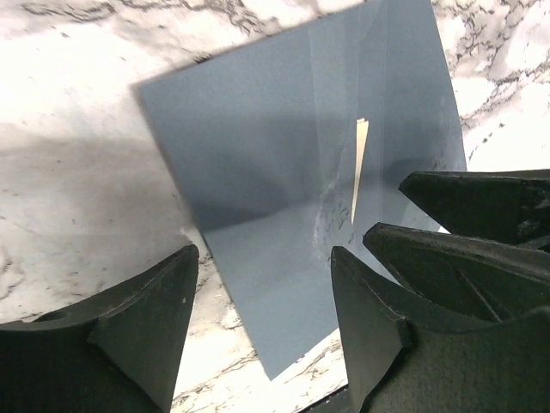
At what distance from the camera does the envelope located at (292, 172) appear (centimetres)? approx. 16.1 centimetres
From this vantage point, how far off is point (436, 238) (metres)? approx. 0.127 metres
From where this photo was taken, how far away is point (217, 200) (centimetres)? approx. 14.5 centimetres
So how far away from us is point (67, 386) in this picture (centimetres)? approx. 6.0 centimetres
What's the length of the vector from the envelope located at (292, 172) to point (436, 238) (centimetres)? approx. 7.0 centimetres
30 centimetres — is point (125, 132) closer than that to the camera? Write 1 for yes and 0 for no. 1
